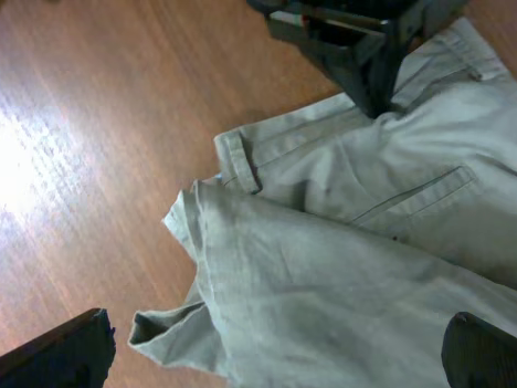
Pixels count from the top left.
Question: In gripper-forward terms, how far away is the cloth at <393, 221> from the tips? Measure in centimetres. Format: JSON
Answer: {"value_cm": 15.1}

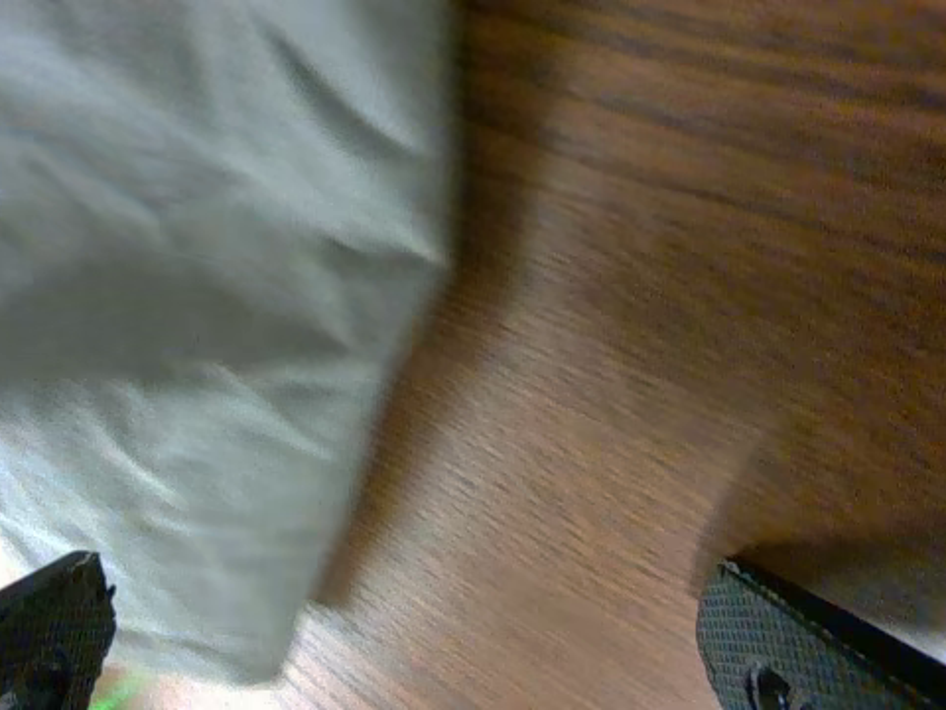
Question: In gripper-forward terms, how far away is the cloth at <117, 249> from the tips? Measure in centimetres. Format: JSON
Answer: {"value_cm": 6.8}

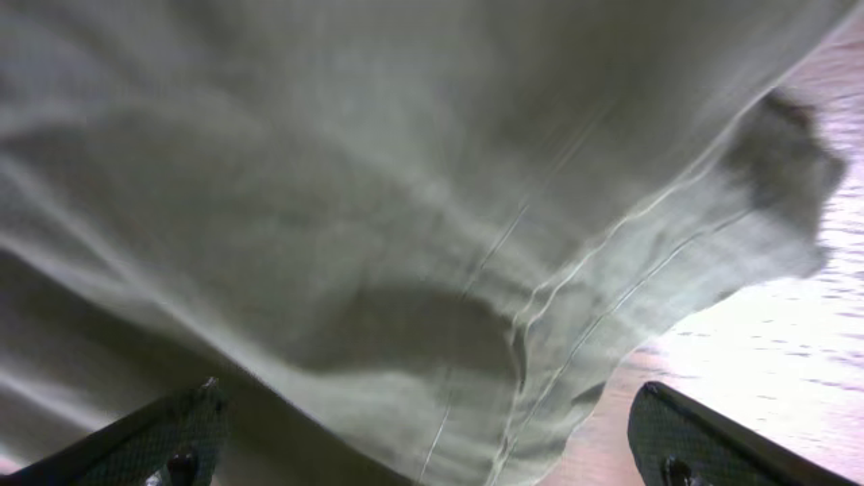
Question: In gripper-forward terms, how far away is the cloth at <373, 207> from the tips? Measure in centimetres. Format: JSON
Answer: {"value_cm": 4.6}

